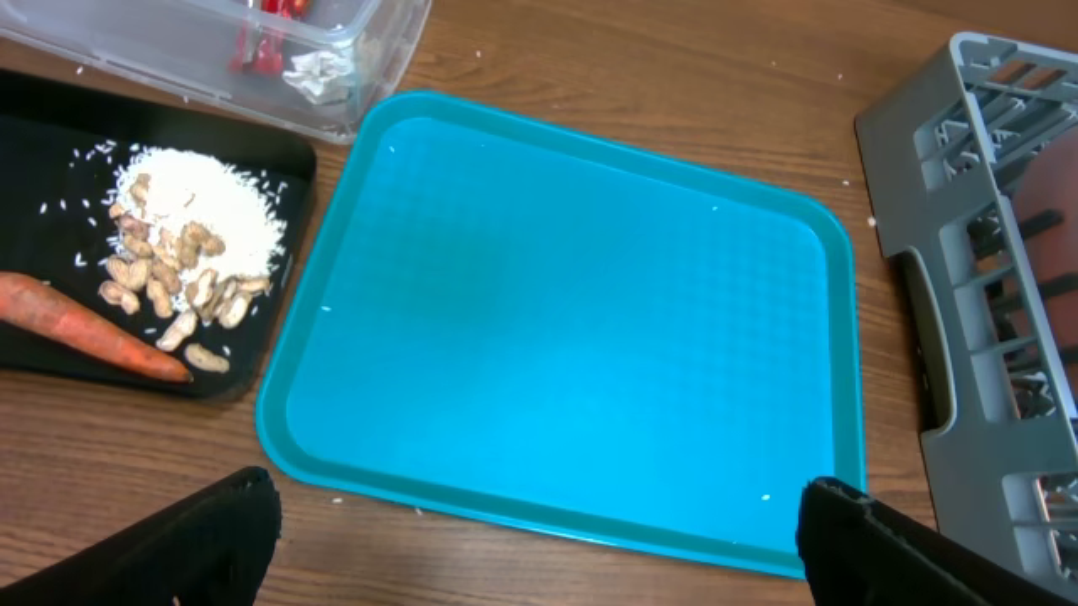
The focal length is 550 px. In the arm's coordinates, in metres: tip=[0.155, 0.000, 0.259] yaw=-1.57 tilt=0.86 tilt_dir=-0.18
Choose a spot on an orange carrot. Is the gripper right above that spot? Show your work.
Orange carrot: pixel (39, 310)
Going straight down, the gripper lands at: (450, 515)
Offset right in the image ≈ -0.236 m
Offset up in the image ≈ 0.102 m
Image right, in the arm's axes = (cos(yaw), sin(yaw)) = (cos(-1.57), sin(-1.57)) = (0.001, -1.000)
Image up, in the arm's axes = (-sin(yaw), cos(yaw)) = (1.000, 0.001)
Move = offset right · image right + offset up · image up = -0.236 · (0.001, -1.000) + 0.102 · (1.000, 0.001) = (0.102, 0.236) m
New position = tip + move = (0.155, 0.000) + (0.102, 0.236) = (0.257, 0.236) m
Length of the move = √(0.102² + 0.236²) = 0.257 m
Lined up (within 0.02 m)? 0.257 ≥ 0.02, so no
